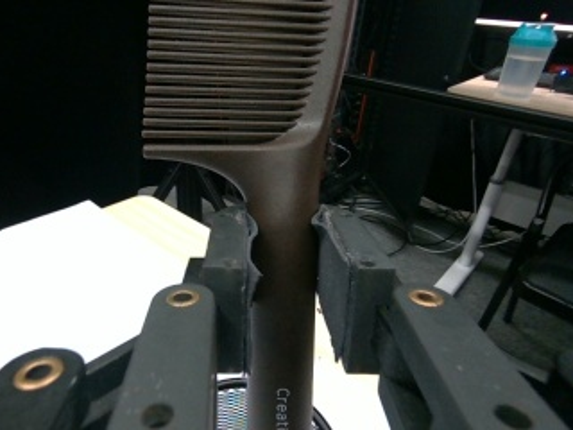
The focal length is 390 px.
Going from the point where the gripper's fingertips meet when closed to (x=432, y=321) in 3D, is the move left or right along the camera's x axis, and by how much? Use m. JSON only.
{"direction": "right", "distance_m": 0.025}

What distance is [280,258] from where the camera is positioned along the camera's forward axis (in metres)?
0.090

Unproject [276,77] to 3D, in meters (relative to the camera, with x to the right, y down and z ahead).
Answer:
(-0.002, -0.029, 0.084)

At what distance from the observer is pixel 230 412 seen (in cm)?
18.7

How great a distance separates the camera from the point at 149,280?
0.412 m

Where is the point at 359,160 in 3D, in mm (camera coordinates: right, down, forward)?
(367, -280, 2039)

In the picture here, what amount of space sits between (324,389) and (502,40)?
5.394ft

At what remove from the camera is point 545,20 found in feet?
3.946

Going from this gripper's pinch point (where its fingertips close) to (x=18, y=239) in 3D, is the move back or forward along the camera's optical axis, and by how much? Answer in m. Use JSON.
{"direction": "forward", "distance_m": 0.333}

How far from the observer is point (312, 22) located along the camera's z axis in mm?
84

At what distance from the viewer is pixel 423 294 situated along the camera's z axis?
71 mm

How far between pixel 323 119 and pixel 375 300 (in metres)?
0.039

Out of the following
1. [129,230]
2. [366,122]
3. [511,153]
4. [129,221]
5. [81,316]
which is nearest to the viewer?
[81,316]

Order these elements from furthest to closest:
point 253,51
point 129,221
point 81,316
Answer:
point 129,221 → point 81,316 → point 253,51

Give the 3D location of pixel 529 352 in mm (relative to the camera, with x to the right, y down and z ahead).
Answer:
(722, 410, 1230)

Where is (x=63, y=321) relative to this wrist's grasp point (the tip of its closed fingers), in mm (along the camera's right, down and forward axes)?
(-208, 94, 235)

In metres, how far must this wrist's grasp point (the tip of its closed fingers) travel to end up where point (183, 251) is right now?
0.399

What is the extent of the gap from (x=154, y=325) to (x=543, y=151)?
1.533 m

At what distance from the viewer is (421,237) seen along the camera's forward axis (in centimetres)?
175.7

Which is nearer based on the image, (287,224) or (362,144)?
(287,224)

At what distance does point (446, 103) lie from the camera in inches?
34.84

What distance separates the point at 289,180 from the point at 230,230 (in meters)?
0.017

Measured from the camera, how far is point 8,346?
1.041 ft

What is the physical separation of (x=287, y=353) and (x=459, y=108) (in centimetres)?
90.4

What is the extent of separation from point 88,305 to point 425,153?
4.506 ft

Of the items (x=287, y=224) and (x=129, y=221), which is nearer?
(x=287, y=224)

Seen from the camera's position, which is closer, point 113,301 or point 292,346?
point 292,346
